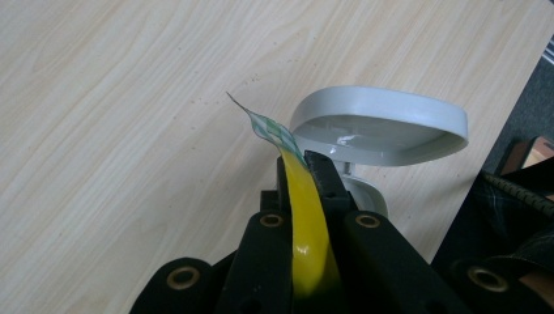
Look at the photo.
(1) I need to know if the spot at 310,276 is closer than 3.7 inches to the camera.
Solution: yes
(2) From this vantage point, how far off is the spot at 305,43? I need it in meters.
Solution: 0.294 meters
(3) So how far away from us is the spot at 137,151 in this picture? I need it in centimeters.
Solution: 26.4 centimeters
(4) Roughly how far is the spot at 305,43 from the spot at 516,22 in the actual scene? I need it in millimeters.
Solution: 251 millimeters
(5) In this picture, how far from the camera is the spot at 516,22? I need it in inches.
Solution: 12.8 inches
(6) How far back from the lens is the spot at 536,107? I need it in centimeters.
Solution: 101.0 centimeters
